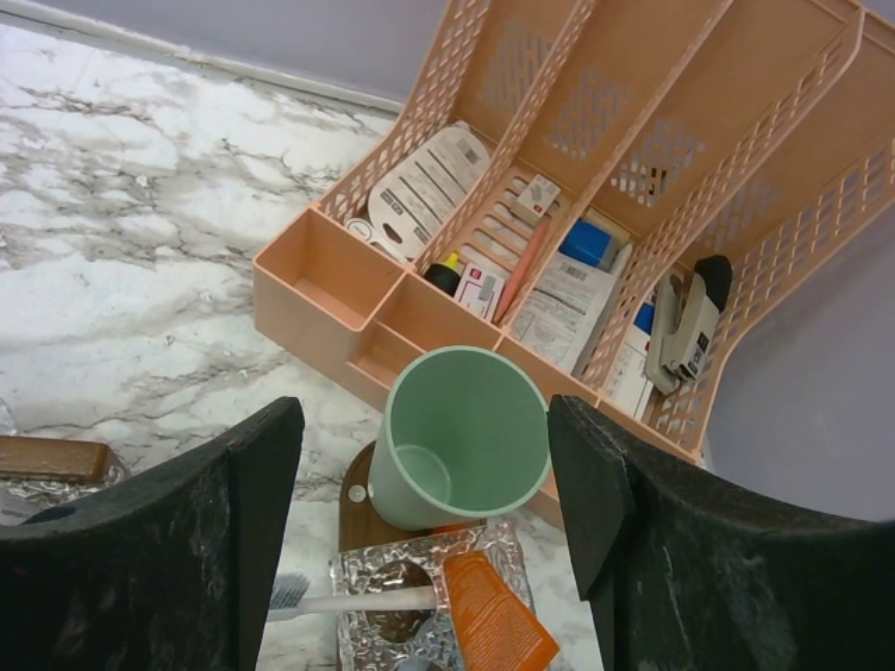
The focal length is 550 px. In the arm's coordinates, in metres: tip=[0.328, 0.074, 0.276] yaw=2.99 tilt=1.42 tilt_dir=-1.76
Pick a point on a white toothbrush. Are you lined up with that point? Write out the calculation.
White toothbrush: pixel (290, 604)
Spot straight below the gripper: (328, 558)
Offset right in the image ≈ -0.026 m
Offset up in the image ≈ -0.040 m
Image right, in the arm's axes = (cos(yaw), sin(yaw)) = (cos(2.99), sin(2.99)) = (-0.989, 0.151)
Image up, in the arm's axes = (-sin(yaw), cos(yaw)) = (-0.151, -0.989)
Move = offset right × image right + offset up × image up = -0.026 × (-0.989, 0.151) + (-0.040) × (-0.151, -0.989) = (0.032, 0.036) m
Goal = tip + move = (0.328, 0.074) + (0.032, 0.036) = (0.360, 0.110) m
Length of the move = √(0.032² + 0.036²) = 0.048 m
Lined up (within 0.02 m)? 0.048 ≥ 0.02, so no
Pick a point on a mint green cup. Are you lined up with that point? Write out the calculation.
Mint green cup: pixel (462, 455)
Spot straight below the gripper: (328, 558)
Offset right in the image ≈ 0.076 m
Offset up in the image ≈ 0.058 m
Image right, in the arm's axes = (cos(yaw), sin(yaw)) = (cos(2.99), sin(2.99)) = (-0.989, 0.151)
Image up, in the arm's axes = (-sin(yaw), cos(yaw)) = (-0.151, -0.989)
Move = offset right × image right + offset up × image up = 0.076 × (-0.989, 0.151) + 0.058 × (-0.151, -0.989) = (-0.084, -0.046) m
Goal = tip + move = (0.328, 0.074) + (-0.084, -0.046) = (0.244, 0.028) m
Length of the move = √((-0.084)² + (-0.046)²) = 0.096 m
Lined up (within 0.02 m)? 0.096 ≥ 0.02, so no
